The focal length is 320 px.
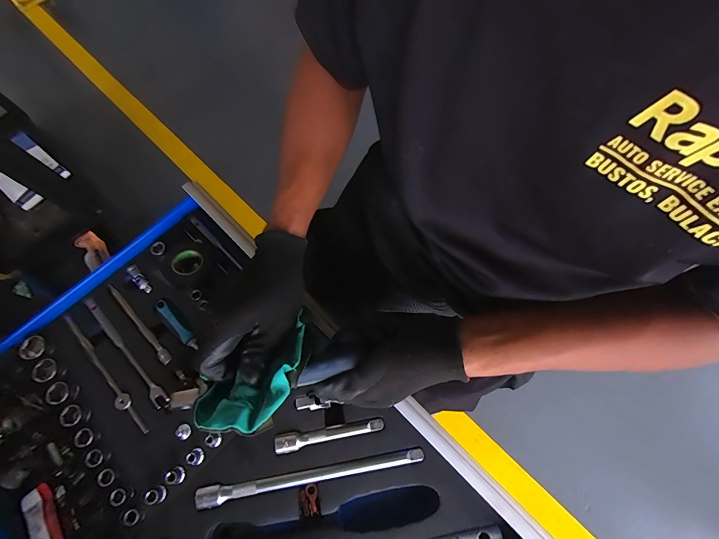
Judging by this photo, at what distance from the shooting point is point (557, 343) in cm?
28.6

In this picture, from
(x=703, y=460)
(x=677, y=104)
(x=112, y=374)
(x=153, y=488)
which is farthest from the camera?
(x=703, y=460)

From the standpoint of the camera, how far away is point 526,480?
110.4cm

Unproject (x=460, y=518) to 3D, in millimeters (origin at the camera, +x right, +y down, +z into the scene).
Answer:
(106, 262, 338)

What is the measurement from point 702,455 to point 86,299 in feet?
6.029

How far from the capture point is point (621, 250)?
0.215 metres

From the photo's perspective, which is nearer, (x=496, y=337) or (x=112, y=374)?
(x=496, y=337)

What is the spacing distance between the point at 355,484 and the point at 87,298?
412 millimetres

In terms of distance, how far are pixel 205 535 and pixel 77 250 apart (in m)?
1.261

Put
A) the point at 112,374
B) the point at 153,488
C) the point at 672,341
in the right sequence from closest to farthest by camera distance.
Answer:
the point at 672,341 < the point at 153,488 < the point at 112,374

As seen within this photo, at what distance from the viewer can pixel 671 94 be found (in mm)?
151

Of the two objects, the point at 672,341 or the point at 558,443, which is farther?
the point at 558,443

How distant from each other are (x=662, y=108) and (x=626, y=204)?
0.057 meters

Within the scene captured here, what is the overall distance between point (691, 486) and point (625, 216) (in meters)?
1.541

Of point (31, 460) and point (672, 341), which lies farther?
point (31, 460)

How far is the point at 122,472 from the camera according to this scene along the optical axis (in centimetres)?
35.7

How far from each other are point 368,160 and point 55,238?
1.342 m

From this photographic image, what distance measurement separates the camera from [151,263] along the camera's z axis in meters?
0.438

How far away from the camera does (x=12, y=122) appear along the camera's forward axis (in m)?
1.307

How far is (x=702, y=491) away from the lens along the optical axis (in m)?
1.095

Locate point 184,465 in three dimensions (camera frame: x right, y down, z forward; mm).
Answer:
(-196, 220, 360)

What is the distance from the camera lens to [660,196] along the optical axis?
0.183 metres

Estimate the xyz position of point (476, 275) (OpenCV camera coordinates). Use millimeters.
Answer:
(114, 6, 312)
